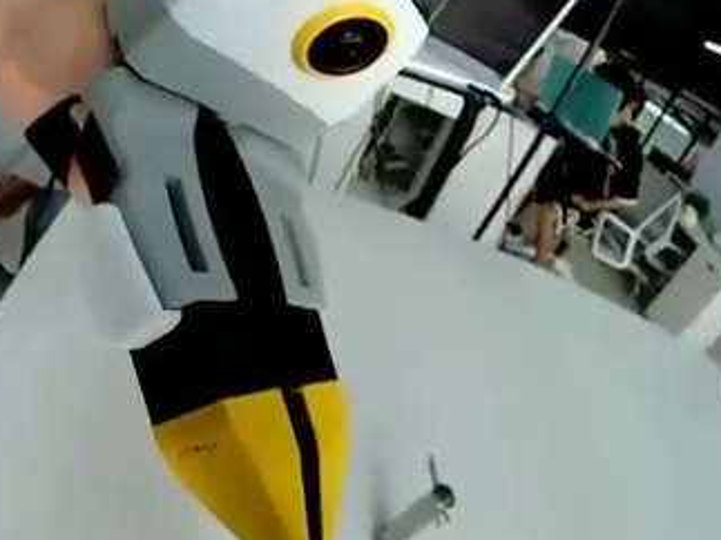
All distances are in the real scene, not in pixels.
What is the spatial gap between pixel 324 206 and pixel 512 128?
1.669m

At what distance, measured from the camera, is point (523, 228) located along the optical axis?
2.517 m

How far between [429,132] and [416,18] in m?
2.437

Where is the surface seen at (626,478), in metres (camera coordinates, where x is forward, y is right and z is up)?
(0.378, 0.270, -0.182)

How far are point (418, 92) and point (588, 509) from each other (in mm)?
1804

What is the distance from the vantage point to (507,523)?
281 mm

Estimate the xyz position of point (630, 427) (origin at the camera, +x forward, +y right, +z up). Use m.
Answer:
(0.448, 0.310, -0.153)

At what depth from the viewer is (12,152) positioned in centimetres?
59.3

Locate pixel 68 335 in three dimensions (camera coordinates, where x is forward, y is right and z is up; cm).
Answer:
(25.5, -18.3, -3.5)

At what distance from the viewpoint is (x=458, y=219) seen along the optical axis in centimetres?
220.5

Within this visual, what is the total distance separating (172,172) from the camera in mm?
103

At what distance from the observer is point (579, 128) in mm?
1631

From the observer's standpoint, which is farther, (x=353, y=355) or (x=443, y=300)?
(x=443, y=300)

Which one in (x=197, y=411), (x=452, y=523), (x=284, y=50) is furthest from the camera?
(x=452, y=523)

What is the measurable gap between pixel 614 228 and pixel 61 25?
9.329ft

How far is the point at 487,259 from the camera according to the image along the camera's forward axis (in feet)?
1.914

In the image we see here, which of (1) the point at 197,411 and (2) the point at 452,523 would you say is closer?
(1) the point at 197,411

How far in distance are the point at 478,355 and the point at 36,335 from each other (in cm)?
35.6

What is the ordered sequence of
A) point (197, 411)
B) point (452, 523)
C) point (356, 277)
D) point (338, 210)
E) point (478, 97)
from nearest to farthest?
point (197, 411), point (452, 523), point (356, 277), point (338, 210), point (478, 97)

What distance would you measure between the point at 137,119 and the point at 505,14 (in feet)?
2.298

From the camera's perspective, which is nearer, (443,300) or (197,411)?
(197,411)

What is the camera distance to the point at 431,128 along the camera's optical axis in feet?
7.910

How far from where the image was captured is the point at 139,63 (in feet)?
0.320
